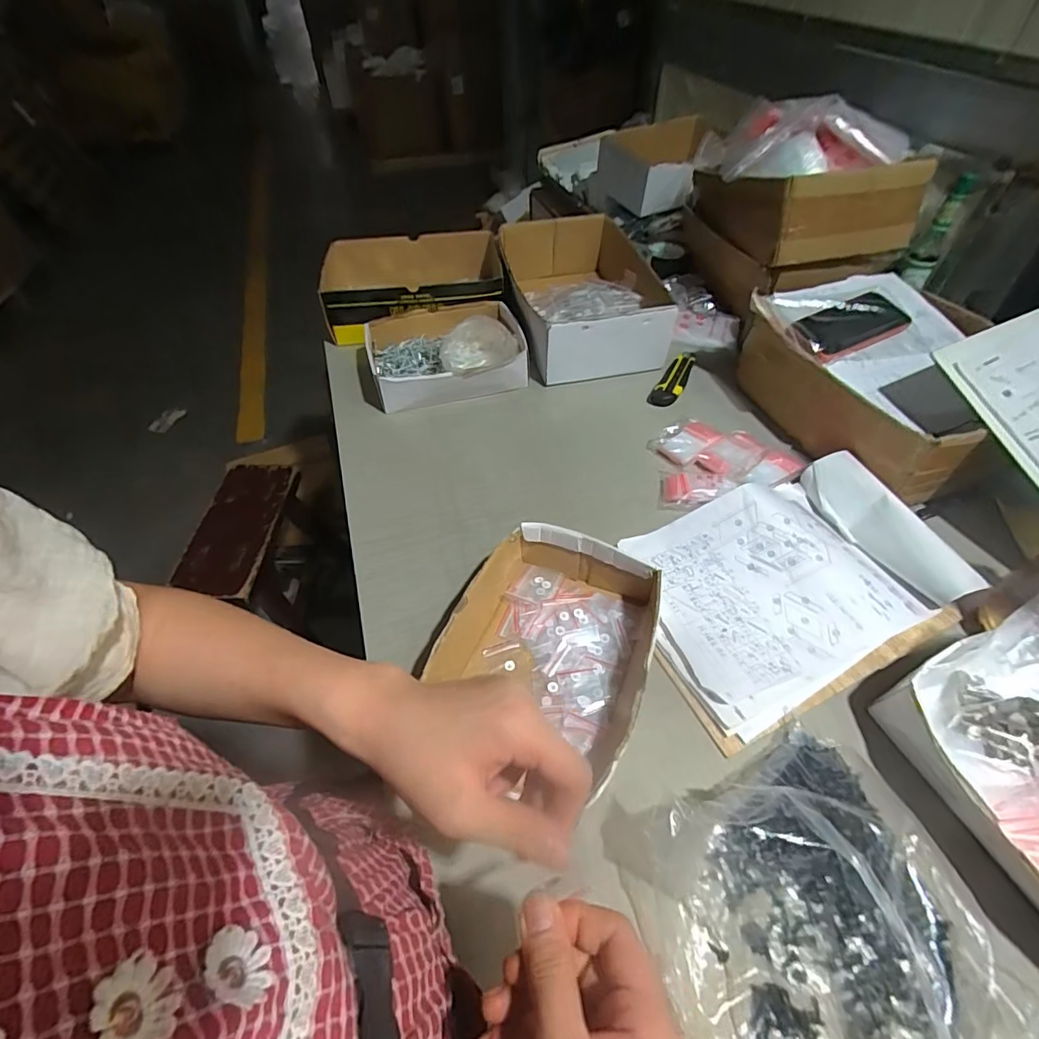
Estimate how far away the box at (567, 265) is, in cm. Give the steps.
Edges: (513, 302), (674, 303)
Real size across the view: about 26.7 cm
Apparent size = sqrt((674 - 513)^2 + (303 - 302)^2) = 161 px
Focal length: about 510 px
Depth = focal length * real size / apparent size = 510 * 26.7 / 161 = 84.6 cm
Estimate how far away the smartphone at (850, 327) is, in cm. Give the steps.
Edges: (798, 346), (899, 308)
Real size across the view: about 14.4 cm
Apparent size = sqrt((899 - 798)^2 + (346 - 308)^2) = 108 px
Depth = focal length * real size / apparent size = 510 * 14.4 / 108 = 68.0 cm
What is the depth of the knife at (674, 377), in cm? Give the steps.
Edges: (693, 353), (655, 407)
Real size across the view: about 10.1 cm
Apparent size = sqrt((693 - 655)^2 + (407 - 353)^2) = 66 px
Depth = focal length * real size / apparent size = 510 * 10.1 / 66 = 78.0 cm
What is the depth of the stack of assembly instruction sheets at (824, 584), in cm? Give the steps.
Edges: (667, 667), (922, 519)
Real size across the view: about 31.6 cm
Apparent size = sqrt((922 - 667)^2 + (667 - 519)^2) = 295 px
Depth = focal length * real size / apparent size = 510 * 31.6 / 295 = 54.6 cm
